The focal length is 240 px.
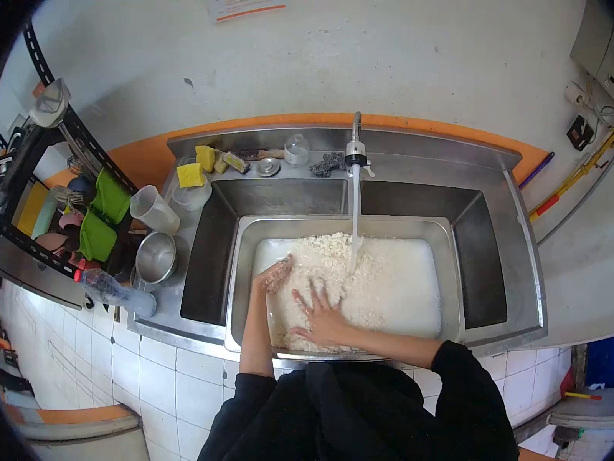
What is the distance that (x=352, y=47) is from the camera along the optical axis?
47.1 cm

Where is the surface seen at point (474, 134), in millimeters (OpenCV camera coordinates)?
(639, -373, 680)

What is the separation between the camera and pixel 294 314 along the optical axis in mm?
506

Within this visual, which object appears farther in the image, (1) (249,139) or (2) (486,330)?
(1) (249,139)

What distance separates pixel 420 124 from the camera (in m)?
0.685

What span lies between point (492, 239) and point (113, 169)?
135.1 cm

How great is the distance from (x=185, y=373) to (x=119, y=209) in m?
1.241

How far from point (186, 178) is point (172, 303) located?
434mm

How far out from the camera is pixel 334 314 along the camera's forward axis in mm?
496

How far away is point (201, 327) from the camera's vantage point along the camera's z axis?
0.596m

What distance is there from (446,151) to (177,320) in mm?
1122

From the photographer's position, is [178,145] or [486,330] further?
[178,145]

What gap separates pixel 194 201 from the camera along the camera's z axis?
0.756 metres

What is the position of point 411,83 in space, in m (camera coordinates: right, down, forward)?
(0.303, -0.439, 0.548)

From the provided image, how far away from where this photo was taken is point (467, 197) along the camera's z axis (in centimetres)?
82.1

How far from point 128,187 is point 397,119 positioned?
0.976 metres

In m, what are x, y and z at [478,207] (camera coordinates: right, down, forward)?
(0.678, -0.094, 0.750)

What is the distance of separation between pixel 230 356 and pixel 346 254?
1.373 feet

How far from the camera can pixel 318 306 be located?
513mm

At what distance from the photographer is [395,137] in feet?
2.458
